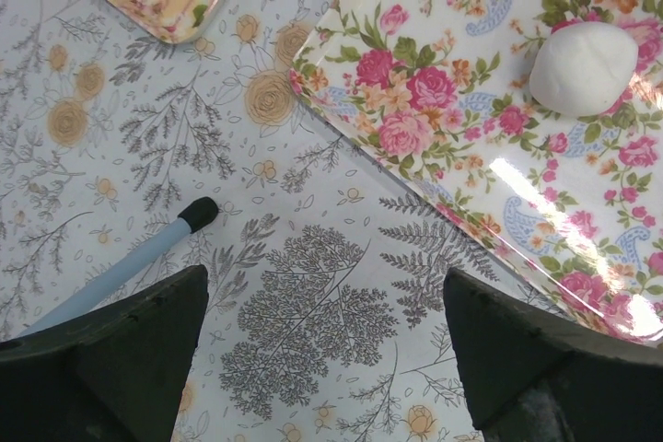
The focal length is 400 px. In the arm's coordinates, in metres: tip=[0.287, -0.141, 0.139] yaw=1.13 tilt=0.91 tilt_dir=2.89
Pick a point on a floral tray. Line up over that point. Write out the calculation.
Floral tray: at (580, 230)
Spot straight below the gripper: (367, 255)
Gap right in the image ~ 0.131 m
Gap up in the image ~ 0.018 m
Image right, in the arm's axes = (cos(yaw), sin(yaw)) = (cos(1.13), sin(1.13)) = (0.427, 0.904)
Image up, in the arm's axes = (-sin(yaw), cos(yaw)) = (-0.904, 0.427)
Move = gap right * image right + gap up * image up = 0.131 * (0.427, 0.904) + 0.018 * (-0.904, 0.427) = (0.040, 0.126) m
Target = tip + move = (0.287, -0.141) + (0.040, 0.126) = (0.327, -0.015) m
Length of the move = sqrt(0.040**2 + 0.126**2) = 0.132 m
Lined up to begin with (within 0.02 m)? 0.132 >= 0.02, so no
